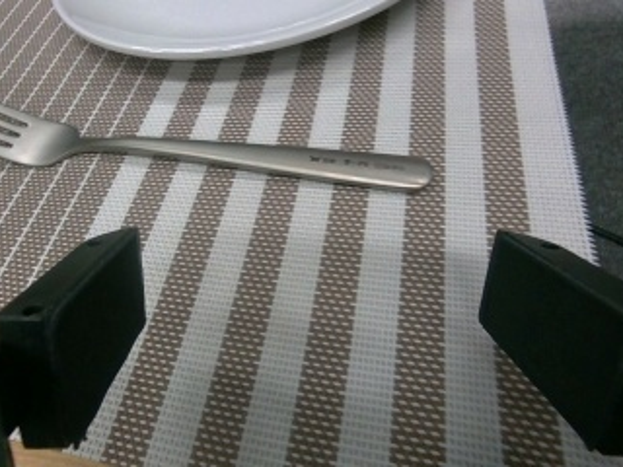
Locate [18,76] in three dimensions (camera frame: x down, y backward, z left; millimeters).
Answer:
(-75, -188, 140)

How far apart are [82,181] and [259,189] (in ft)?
0.222

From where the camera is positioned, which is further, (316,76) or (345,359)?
(316,76)

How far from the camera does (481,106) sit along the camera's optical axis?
0.494 feet

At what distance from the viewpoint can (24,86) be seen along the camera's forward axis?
0.183 metres

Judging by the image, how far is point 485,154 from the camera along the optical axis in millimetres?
139

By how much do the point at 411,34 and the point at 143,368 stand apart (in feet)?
0.521

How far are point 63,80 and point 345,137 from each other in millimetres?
135

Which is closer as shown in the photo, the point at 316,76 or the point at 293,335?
the point at 293,335

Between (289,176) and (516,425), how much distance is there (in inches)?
3.62

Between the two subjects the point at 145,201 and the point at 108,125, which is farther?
the point at 108,125

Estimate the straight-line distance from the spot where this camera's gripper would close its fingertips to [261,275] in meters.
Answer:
0.017

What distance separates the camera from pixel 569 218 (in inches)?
4.91

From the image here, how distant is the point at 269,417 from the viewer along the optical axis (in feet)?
0.335

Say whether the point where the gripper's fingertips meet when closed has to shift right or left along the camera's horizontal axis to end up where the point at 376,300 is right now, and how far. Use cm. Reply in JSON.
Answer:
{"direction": "right", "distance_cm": 2.0}

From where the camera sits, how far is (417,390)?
0.103 m

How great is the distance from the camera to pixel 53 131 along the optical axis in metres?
0.161

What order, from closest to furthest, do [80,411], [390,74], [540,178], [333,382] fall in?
[80,411] < [333,382] < [540,178] < [390,74]

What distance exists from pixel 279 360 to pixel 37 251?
0.091 metres

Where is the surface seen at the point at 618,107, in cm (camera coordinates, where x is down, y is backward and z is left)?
(-26.4, -94.9, -63.9)

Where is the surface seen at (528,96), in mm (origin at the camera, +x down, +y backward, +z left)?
(-47, -151, -73)

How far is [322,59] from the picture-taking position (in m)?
0.172

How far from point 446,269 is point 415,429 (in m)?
0.042

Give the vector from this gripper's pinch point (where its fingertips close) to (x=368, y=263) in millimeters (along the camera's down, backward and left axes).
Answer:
(2, -9, -18)

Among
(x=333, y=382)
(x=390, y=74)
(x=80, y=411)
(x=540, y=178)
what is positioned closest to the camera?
(x=80, y=411)

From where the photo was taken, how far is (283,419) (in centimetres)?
10.2

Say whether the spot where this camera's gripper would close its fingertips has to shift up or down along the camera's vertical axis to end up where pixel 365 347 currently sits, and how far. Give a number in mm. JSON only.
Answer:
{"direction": "down", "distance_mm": 23}
